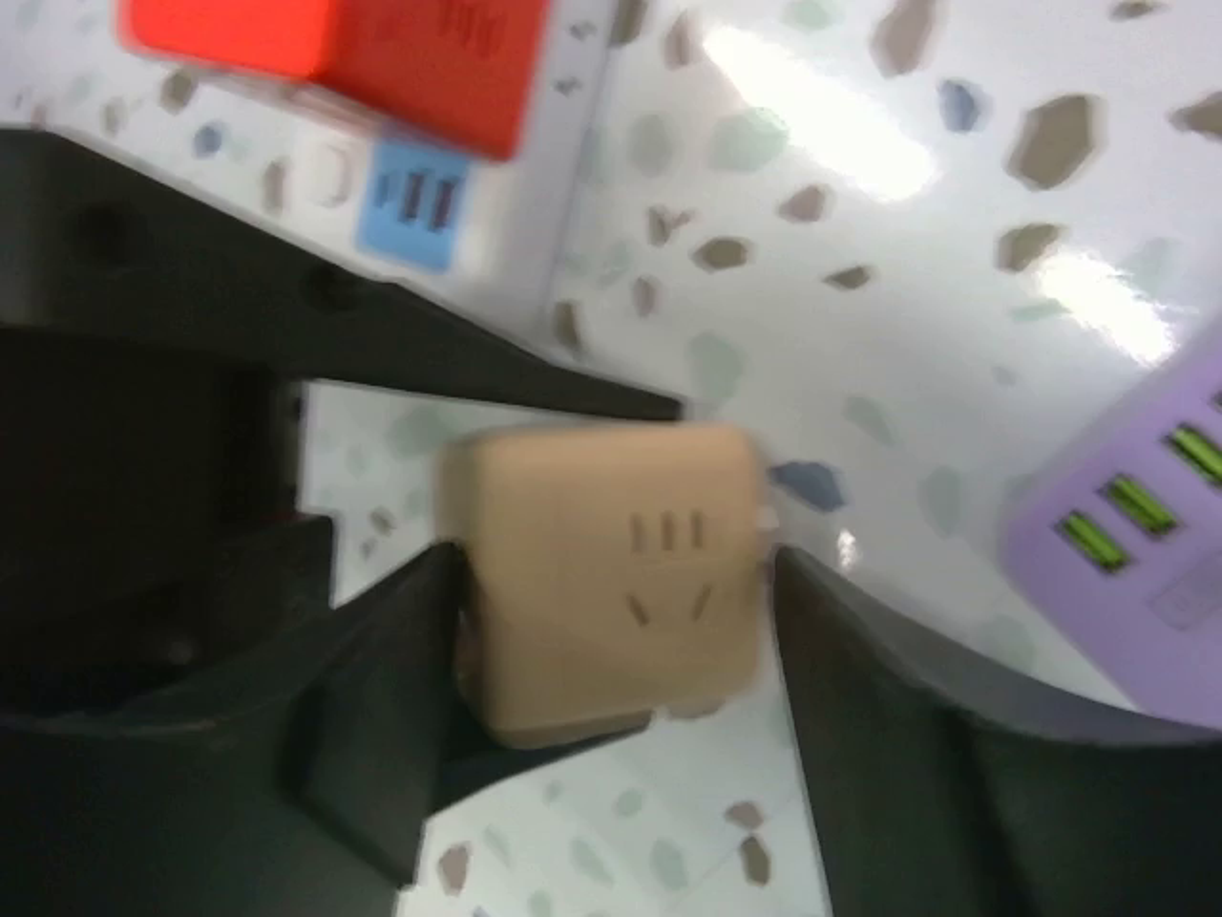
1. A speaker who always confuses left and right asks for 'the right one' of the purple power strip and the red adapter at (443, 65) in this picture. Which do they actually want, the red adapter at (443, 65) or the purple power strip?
the red adapter
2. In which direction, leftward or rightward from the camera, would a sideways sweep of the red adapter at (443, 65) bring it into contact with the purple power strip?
rightward
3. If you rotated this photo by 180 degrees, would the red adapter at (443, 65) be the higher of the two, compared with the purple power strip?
no
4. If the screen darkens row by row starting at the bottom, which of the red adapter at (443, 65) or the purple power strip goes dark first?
the purple power strip
